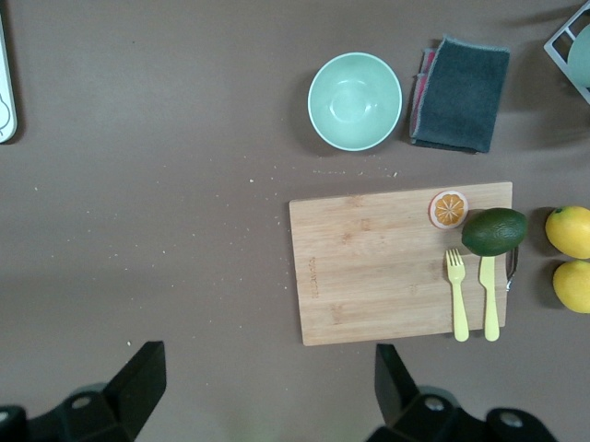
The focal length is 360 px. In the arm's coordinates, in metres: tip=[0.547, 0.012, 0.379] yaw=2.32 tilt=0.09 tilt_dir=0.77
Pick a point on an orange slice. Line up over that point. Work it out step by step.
Orange slice: at (447, 211)
Where the gripper would land: (287, 209)
Offset right in the image ≈ 0.237 m
Offset up in the image ≈ -0.002 m
Image right, in the arm's axes = (cos(yaw), sin(yaw)) = (cos(2.32), sin(2.32)) = (-0.681, 0.732)
Image up, in the arm's axes = (-sin(yaw), cos(yaw)) = (-0.732, -0.681)
Move = offset right × image right + offset up × image up = 0.237 × (-0.681, 0.732) + (-0.002) × (-0.732, -0.681) = (-0.160, 0.175) m
New position = tip + move = (0.547, 0.012) + (-0.160, 0.175) = (0.387, 0.187) m
Distance to move = √((-0.160)² + 0.175²) = 0.237 m
Already lined up (within 0.02 m)? 0.237 ≥ 0.02, so no
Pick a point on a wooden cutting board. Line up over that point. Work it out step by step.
Wooden cutting board: at (370, 250)
Where the gripper would land: (287, 209)
Offset right in the image ≈ 0.125 m
Offset up in the image ≈ -0.063 m
Image right, in the arm's axes = (cos(yaw), sin(yaw)) = (cos(2.32), sin(2.32)) = (-0.681, 0.732)
Image up, in the arm's axes = (-sin(yaw), cos(yaw)) = (-0.732, -0.681)
Move = offset right × image right + offset up × image up = 0.125 × (-0.681, 0.732) + (-0.063) × (-0.732, -0.681) = (-0.039, 0.134) m
New position = tip + move = (0.547, 0.012) + (-0.039, 0.134) = (0.508, 0.146) m
Distance to move = √((-0.039)² + 0.134²) = 0.140 m
Already lined up (within 0.02 m)? 0.140 ≥ 0.02, so no
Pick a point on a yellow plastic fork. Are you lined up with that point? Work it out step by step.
Yellow plastic fork: at (455, 269)
Where the gripper would land: (287, 209)
Offset right in the image ≈ 0.254 m
Offset up in the image ≈ -0.091 m
Image right, in the arm's axes = (cos(yaw), sin(yaw)) = (cos(2.32), sin(2.32)) = (-0.681, 0.732)
Image up, in the arm's axes = (-sin(yaw), cos(yaw)) = (-0.732, -0.681)
Move = offset right × image right + offset up × image up = 0.254 × (-0.681, 0.732) + (-0.091) × (-0.732, -0.681) = (-0.106, 0.248) m
New position = tip + move = (0.547, 0.012) + (-0.106, 0.248) = (0.441, 0.260) m
Distance to move = √((-0.106)² + 0.248²) = 0.270 m
Lined up (within 0.02 m)? 0.270 ≥ 0.02, so no
